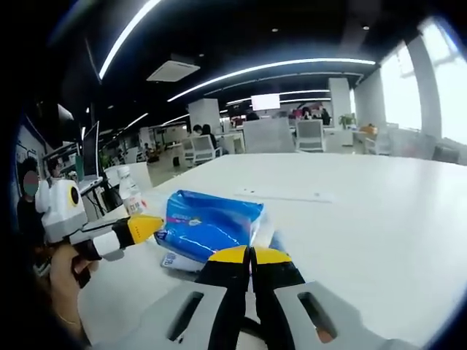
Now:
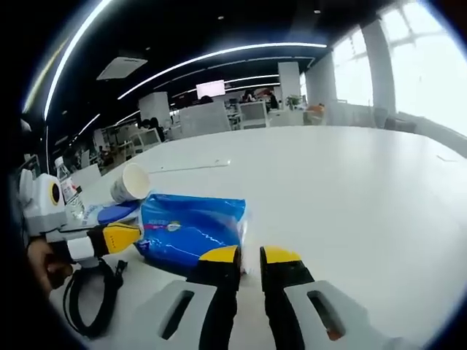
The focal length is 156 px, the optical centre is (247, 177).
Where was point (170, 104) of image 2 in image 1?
[220, 111]
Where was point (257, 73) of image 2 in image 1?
[308, 87]
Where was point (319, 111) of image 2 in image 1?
[371, 133]
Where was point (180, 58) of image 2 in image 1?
[232, 68]
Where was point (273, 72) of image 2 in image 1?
[323, 87]
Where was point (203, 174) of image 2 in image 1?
[312, 210]
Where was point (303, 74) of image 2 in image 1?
[352, 91]
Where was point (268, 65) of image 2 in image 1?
[317, 80]
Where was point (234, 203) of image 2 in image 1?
moved
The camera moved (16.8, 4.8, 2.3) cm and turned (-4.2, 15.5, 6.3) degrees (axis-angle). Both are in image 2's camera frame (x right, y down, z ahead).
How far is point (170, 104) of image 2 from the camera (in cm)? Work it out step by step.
Same point in image 1: (220, 111)
Lens distortion: too large to triangulate
Estimated depth ≈ 469.1 cm
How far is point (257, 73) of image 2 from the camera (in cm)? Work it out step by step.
Same point in image 1: (308, 87)
Lens distortion: too large to triangulate
Estimated depth ≈ 474.1 cm
